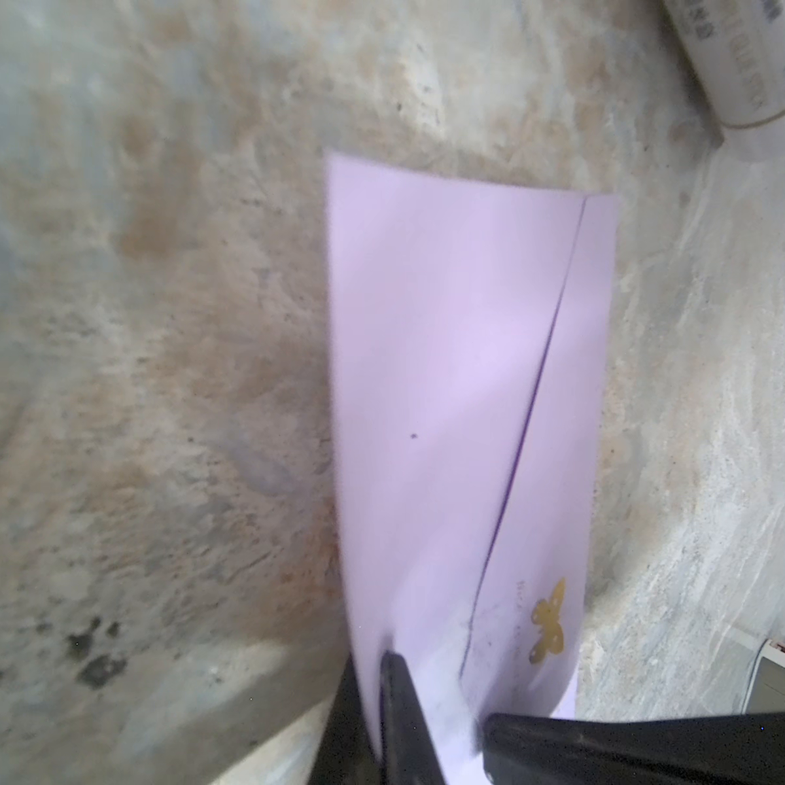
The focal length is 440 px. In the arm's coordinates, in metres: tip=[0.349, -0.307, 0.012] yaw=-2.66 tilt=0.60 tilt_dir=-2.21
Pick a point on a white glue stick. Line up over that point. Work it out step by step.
White glue stick: pixel (757, 67)
Going straight down, the gripper lands at: (349, 659)
Offset right in the image ≈ 0.102 m
Offset up in the image ≈ 0.124 m
Image right, in the arm's axes = (cos(yaw), sin(yaw)) = (cos(-2.66), sin(-2.66)) = (-0.886, -0.463)
Image up, in the arm's axes = (-sin(yaw), cos(yaw)) = (0.463, -0.886)
Move = offset right * image right + offset up * image up = 0.102 * (-0.886, -0.463) + 0.124 * (0.463, -0.886) = (-0.033, -0.157) m
Target = tip + move = (0.349, -0.307) + (-0.033, -0.157) = (0.316, -0.464) m
Length of the move = sqrt((-0.033)^2 + (-0.157)^2) = 0.160 m
Lined up before the move (within 0.02 m)? 0.160 >= 0.02, so no
